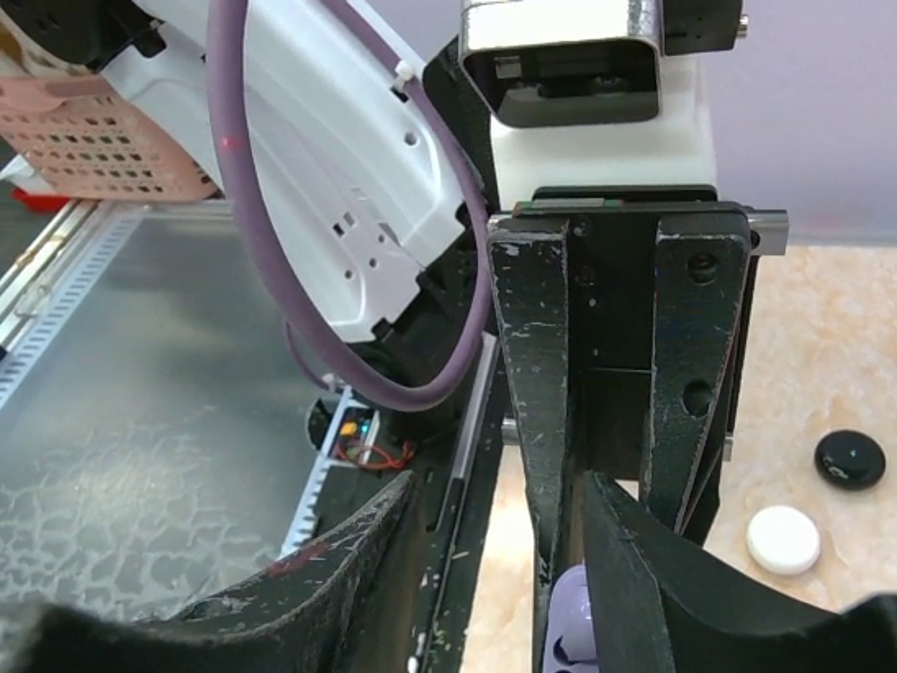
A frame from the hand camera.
**Which side, right or left, should the arm veer to deliberately nudge the white disc?**
right

**If the white disc slid sideways at a constant speed, which way, right or left, would get it out of the photo sooner?**
right

